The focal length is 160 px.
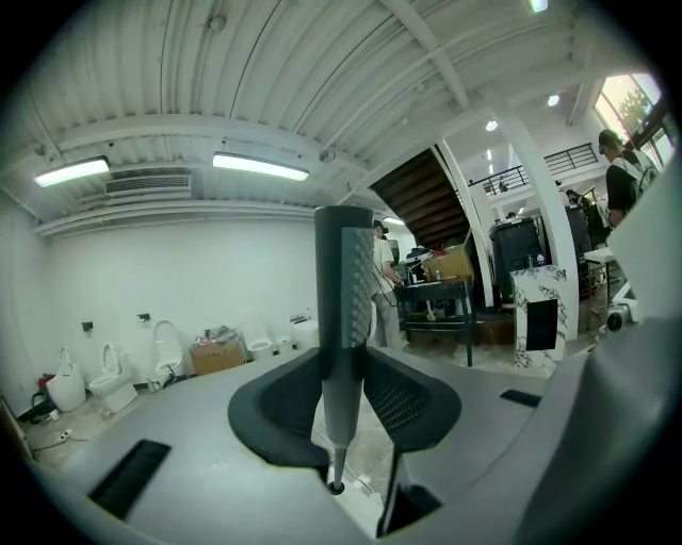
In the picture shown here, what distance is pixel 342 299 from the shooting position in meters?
0.081

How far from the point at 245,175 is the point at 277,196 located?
1125mm

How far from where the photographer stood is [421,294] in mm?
2114

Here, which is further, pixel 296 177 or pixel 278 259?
pixel 278 259

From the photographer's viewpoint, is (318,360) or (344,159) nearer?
(318,360)

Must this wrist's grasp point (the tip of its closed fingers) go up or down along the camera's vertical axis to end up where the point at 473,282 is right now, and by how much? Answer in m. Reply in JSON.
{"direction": "down", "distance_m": 0.209}

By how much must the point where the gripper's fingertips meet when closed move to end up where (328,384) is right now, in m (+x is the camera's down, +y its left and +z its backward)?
(0.025, 0.020, 0.015)

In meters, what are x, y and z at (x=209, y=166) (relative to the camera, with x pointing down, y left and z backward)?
(-1.829, 2.447, -2.093)

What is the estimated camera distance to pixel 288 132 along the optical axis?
2.145 meters

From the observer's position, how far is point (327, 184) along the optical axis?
12.415 feet

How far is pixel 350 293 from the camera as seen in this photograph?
82 millimetres

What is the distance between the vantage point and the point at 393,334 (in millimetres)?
2051

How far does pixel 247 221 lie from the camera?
3560 millimetres

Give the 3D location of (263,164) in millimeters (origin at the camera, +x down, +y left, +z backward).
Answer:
(-1693, 1336, -2199)

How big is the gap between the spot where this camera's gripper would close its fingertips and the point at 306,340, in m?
3.414

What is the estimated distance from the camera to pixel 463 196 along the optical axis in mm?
2491

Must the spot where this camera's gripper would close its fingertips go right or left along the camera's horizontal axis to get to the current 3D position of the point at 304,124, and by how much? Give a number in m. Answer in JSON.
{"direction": "left", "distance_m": 0.678}

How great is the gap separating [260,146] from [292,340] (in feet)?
13.088

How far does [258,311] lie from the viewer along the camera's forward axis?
10.867 ft

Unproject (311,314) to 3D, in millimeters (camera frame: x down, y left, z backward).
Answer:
(1163, 859, -3919)

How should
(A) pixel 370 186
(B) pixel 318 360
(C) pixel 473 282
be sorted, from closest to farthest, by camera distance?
(B) pixel 318 360 < (C) pixel 473 282 < (A) pixel 370 186

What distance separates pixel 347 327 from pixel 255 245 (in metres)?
4.164

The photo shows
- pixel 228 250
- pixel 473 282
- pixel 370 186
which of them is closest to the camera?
pixel 473 282

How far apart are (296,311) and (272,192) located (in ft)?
9.986

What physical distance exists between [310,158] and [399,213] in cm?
295.1

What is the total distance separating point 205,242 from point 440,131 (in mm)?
5145

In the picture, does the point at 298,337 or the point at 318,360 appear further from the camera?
the point at 298,337
